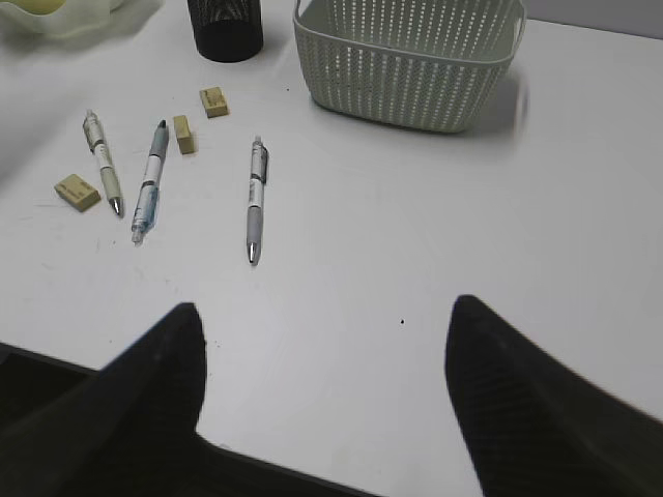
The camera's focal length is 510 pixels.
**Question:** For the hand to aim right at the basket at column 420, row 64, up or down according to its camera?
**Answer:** That's a move up.

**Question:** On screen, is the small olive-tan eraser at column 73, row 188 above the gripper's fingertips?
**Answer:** Yes.

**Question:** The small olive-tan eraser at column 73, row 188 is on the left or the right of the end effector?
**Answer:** From what I can see, left.

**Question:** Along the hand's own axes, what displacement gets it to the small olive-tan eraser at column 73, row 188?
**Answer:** Go 8.3 inches to the left, 3.0 inches down and 12.4 inches forward.

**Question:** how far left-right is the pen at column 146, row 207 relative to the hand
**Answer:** Roughly 5.9 inches to the left.

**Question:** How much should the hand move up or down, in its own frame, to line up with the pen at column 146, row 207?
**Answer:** The up/down offset of the pen at column 146, row 207 from the tool axis, in gripper coordinates, is 3.5 inches down.

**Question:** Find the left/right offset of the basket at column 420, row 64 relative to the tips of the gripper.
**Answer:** Estimate: 3.3 inches to the right.

